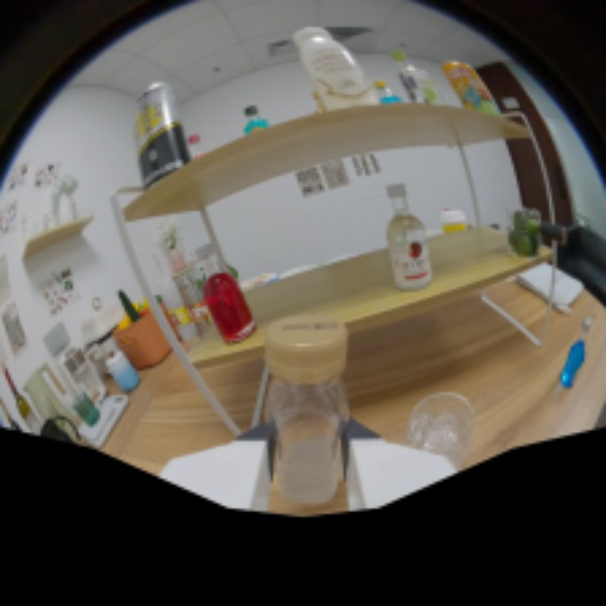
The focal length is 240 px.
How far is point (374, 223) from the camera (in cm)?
190.4
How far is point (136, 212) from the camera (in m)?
0.167
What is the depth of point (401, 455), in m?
0.071
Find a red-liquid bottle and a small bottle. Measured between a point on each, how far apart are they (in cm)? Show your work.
Red-liquid bottle: at (228, 307), depth ≈ 21.3 cm
Small bottle: at (255, 123), depth ≈ 23.2 cm
Offset in the image plane ≈ 23.6 cm
Depth offset = 23.2 − 21.3 = 1.9 cm
Straight-line distance = √(offset in the image plane² + depth offset²) = √(23.6² + 1.9²) = 23.7 cm
